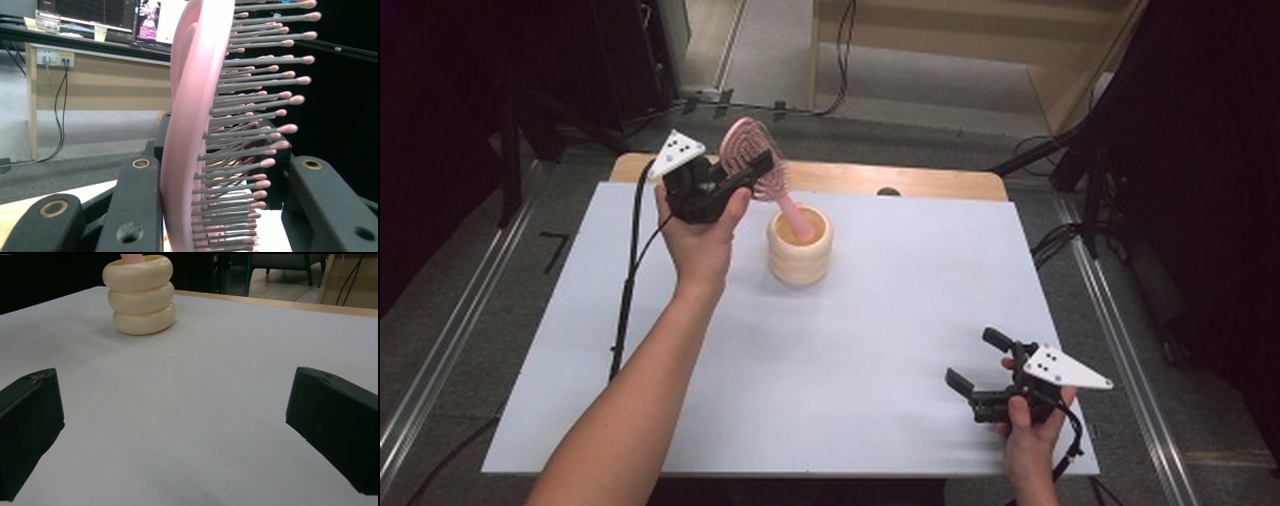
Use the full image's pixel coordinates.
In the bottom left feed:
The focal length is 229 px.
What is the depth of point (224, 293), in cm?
160.0
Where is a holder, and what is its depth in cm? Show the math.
Position in the image: (143, 294)
Opposite edges: (109, 298), (173, 293)
Span in pixels = sqrt((173 - 109)^2 + (298 - 293)^2) = 64 px
True span: about 9.5 cm
Distance from the camera = focal length * true span / span in pixels = 229 * 9.5 / 64 = 34.0 cm
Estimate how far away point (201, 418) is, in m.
0.192
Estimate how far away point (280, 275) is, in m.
3.399
